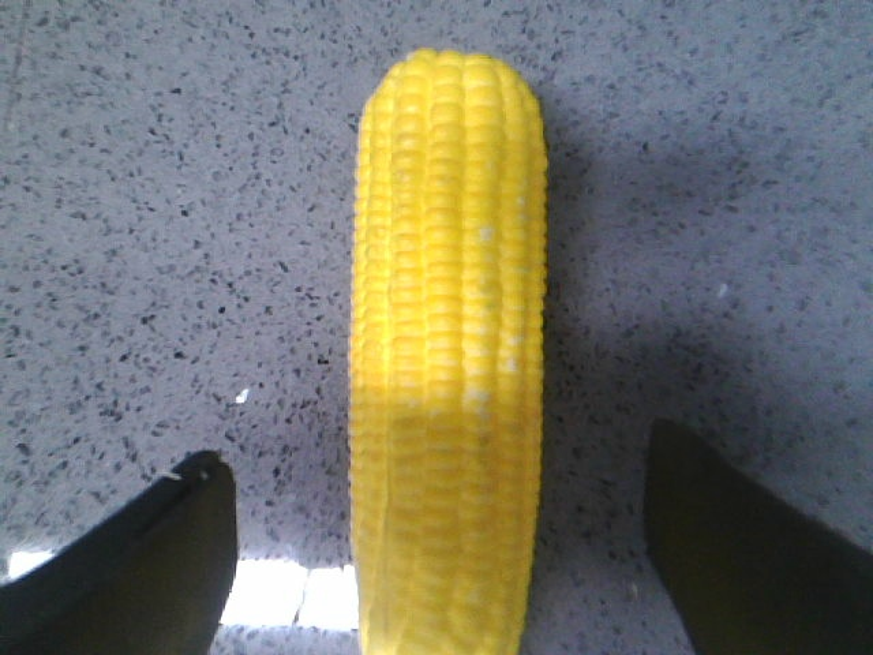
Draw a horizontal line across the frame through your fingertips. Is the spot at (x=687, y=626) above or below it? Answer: below
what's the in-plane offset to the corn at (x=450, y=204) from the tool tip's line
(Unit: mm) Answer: right: 1 millimeter, up: 40 millimeters
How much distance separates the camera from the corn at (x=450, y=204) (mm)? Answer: 153 millimeters
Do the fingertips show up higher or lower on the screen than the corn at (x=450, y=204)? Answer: lower
